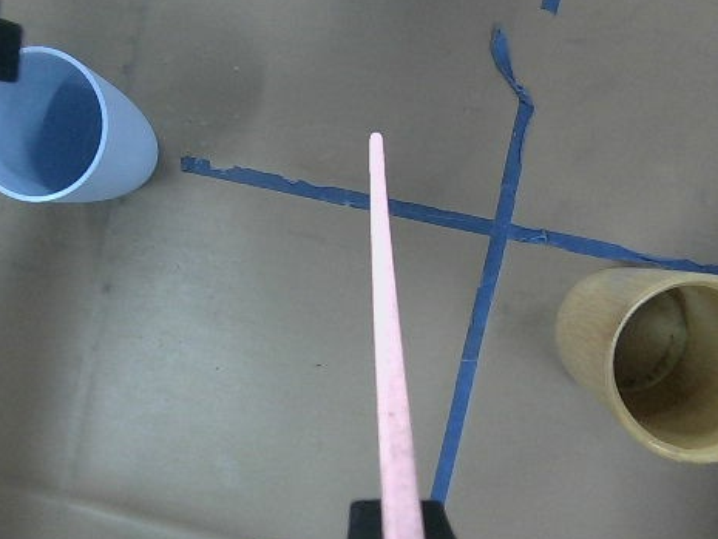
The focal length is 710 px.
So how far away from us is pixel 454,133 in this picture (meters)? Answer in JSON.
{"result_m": 0.447}

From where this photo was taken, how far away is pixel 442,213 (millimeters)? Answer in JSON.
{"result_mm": 449}

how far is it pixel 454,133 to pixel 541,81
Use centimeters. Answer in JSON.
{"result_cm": 6.1}

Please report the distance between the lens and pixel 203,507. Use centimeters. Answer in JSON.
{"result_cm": 47.2}

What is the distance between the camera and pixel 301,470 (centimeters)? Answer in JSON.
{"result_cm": 46.5}

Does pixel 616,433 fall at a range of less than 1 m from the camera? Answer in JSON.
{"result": true}

